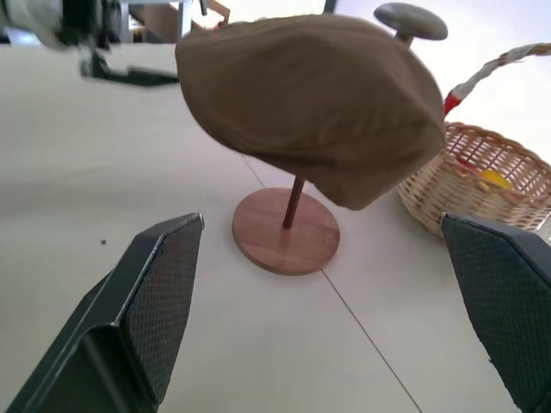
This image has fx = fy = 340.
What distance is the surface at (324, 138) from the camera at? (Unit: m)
That's 0.254m.
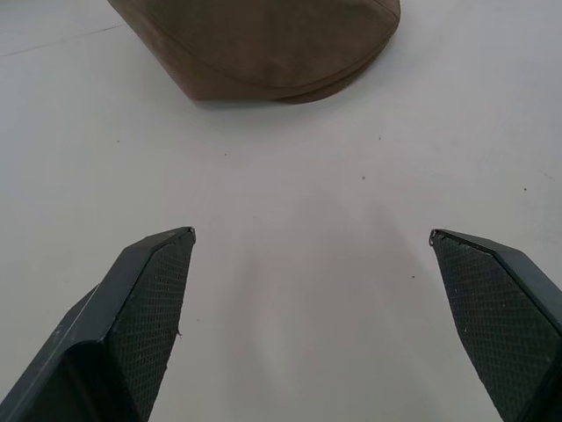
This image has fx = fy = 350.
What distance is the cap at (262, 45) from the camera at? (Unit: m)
That's 0.221m.
